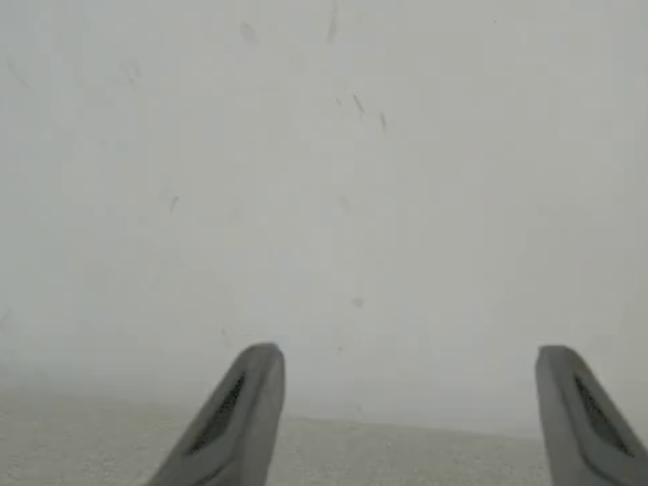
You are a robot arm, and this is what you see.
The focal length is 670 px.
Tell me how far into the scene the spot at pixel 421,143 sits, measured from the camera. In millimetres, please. 500 millimetres
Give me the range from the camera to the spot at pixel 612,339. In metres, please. 0.521 metres
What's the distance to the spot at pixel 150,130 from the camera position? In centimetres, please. 56.6 centimetres
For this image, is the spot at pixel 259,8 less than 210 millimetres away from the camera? no
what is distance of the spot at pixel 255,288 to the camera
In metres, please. 0.605 metres
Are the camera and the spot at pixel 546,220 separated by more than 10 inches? yes
